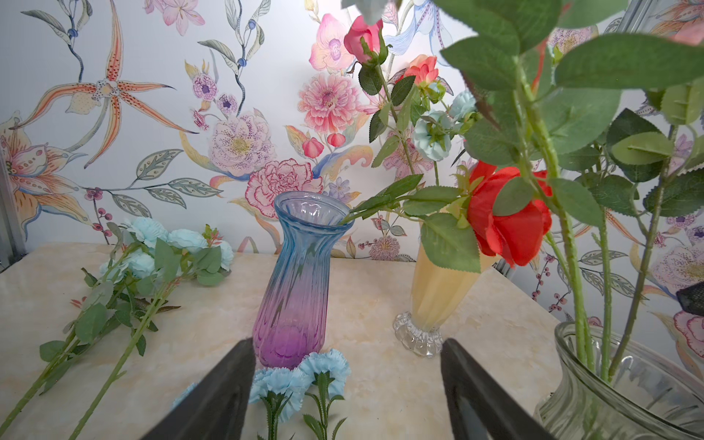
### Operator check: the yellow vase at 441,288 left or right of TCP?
right

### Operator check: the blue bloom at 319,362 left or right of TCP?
left

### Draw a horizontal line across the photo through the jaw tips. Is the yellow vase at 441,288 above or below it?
above

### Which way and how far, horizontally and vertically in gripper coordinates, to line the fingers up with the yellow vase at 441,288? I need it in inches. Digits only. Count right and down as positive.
[5.6, 6.9]

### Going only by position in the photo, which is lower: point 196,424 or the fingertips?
point 196,424

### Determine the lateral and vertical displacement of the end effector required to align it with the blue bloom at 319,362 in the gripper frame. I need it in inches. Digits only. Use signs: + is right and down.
[-1.5, 8.1]

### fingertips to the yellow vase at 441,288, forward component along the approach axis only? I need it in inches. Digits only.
8.9

